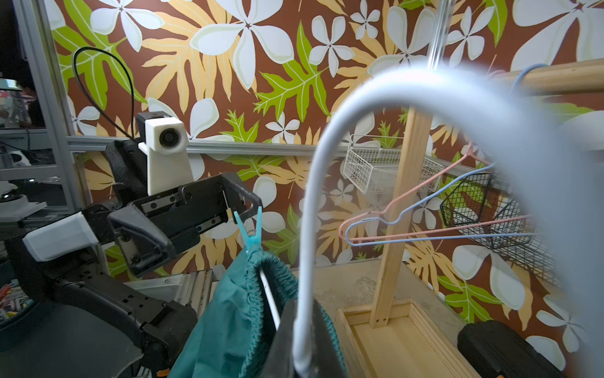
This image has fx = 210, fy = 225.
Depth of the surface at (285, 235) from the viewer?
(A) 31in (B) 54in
(A) 31in
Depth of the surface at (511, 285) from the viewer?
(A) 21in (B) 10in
(A) 21in
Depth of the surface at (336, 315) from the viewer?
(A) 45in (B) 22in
(B) 22in
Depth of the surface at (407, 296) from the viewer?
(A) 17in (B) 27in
(B) 27in
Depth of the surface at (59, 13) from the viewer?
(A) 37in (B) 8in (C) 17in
(C) 17in
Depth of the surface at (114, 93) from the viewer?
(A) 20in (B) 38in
(A) 20in
